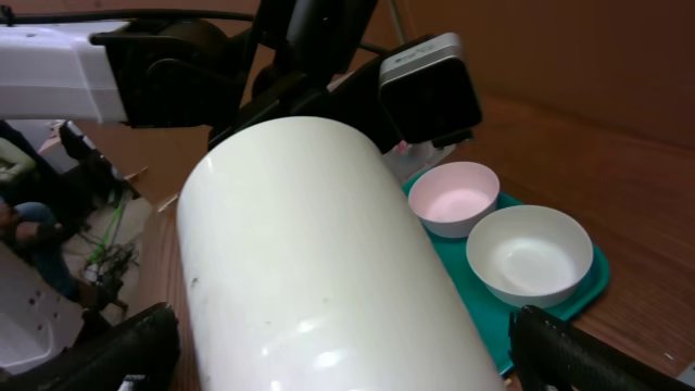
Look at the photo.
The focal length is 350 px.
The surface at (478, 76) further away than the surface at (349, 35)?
Yes.

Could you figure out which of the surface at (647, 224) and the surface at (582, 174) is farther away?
The surface at (582, 174).

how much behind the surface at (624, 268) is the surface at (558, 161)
About 5.6 inches.

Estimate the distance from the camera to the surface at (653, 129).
About 18.2 inches.

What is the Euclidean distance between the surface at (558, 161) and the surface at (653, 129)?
About 4.5 inches.

